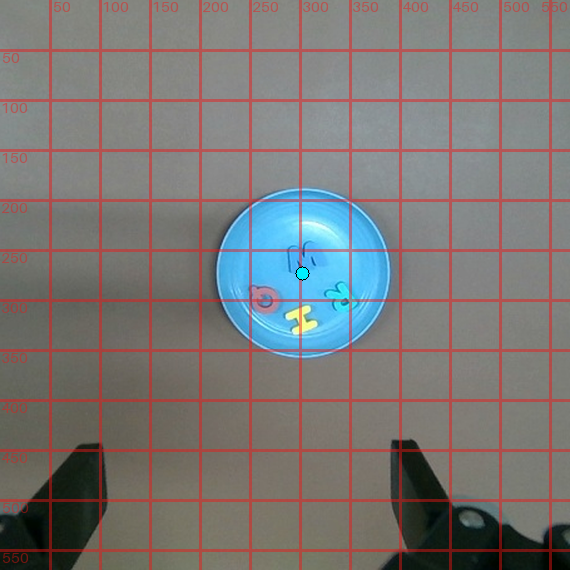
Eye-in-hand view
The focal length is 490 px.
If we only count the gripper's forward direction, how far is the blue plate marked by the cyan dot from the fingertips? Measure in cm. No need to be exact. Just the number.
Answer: 41
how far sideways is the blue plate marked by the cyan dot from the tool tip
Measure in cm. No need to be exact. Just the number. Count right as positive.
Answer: 4
